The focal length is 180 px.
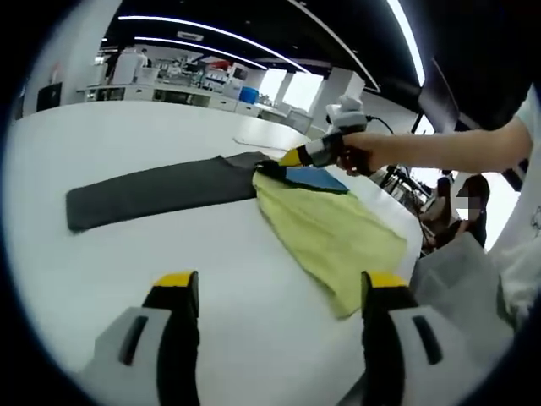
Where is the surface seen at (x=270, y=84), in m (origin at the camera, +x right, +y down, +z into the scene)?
(-0.313, -4.549, 6.084)

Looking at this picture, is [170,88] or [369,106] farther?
[369,106]

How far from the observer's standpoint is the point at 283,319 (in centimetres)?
14.5

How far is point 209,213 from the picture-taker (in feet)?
0.761

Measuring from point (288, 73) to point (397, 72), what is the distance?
425.5 centimetres

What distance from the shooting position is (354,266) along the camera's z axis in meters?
0.245

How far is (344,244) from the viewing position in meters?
0.286

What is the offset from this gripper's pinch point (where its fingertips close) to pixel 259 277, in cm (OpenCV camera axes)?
(-1.7, 3.6, 5.5)

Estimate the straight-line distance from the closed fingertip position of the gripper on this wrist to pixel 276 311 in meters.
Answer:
0.067

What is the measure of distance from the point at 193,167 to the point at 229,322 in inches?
10.80

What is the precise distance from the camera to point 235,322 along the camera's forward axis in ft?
0.413

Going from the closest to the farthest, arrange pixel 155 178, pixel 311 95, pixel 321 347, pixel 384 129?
1. pixel 321 347
2. pixel 155 178
3. pixel 384 129
4. pixel 311 95

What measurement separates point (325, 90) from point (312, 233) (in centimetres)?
496.1

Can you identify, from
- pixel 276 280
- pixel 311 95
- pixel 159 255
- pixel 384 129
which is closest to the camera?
pixel 159 255

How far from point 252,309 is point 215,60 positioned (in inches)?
286.17

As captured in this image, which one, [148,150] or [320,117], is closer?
[148,150]

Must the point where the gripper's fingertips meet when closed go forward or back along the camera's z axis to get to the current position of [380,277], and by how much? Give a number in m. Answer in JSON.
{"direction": "back", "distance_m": 0.035}

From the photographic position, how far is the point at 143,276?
0.119m

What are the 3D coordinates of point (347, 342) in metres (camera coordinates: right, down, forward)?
(0.076, 0.156, 0.134)

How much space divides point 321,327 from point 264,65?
7.964 m

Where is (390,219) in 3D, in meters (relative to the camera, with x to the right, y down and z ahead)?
(0.369, 0.071, 0.500)

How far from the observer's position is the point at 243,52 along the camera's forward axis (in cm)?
497.9

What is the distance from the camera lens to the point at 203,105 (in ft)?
7.160

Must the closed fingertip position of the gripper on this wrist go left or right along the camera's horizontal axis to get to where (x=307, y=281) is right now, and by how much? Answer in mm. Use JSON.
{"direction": "right", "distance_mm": 38}

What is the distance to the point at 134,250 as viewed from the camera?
13.4 centimetres

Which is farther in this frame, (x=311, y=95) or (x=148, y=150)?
(x=311, y=95)

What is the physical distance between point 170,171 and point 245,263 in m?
0.210
